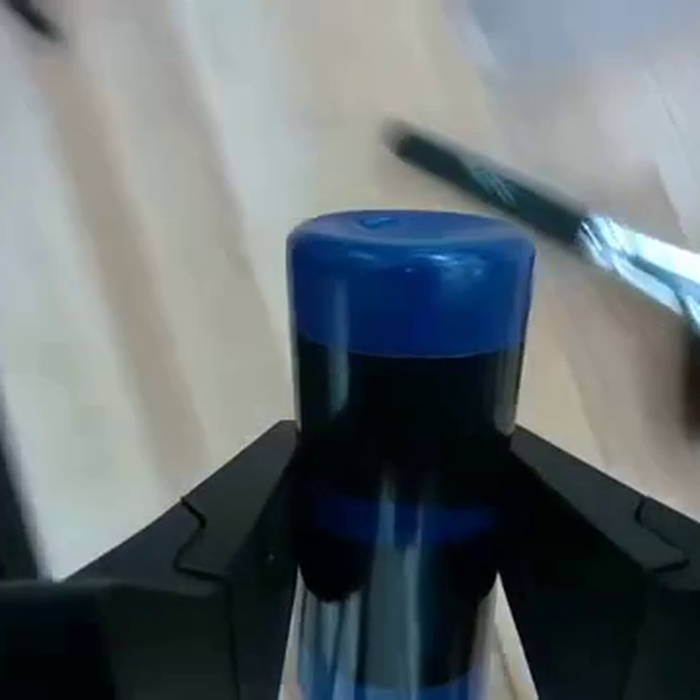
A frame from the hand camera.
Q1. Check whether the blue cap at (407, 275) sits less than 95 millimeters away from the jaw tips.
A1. yes

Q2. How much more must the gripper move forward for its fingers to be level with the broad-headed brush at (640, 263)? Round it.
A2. about 8 centimeters

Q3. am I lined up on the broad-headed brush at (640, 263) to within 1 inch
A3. no

